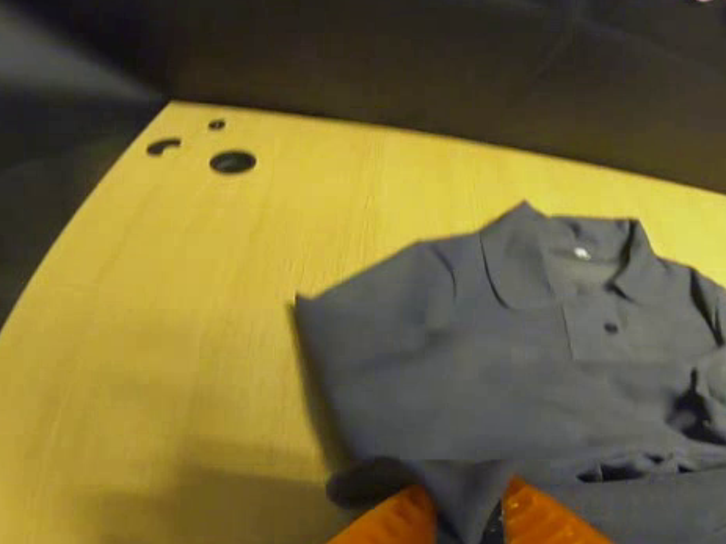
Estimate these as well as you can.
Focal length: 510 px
depth order pixel (171, 362) vs pixel (563, 182) - farther = pixel (563, 182)
straight-line distance pixel (563, 182) to the yellow wooden table near (145, 356) (centimetres) = 58.9
the yellow wooden table near (145, 356) observed depth (centimetres) = 39.7
the grey collared shirt near (555, 373) depth value (centimetres) = 39.1
camera-to-pixel (693, 57) distance (centimetres) = 43.7
pixel (319, 442) depth from viewpoint (centimetres) = 35.6
pixel (548, 402) z distance from camera (centimetres) = 36.5
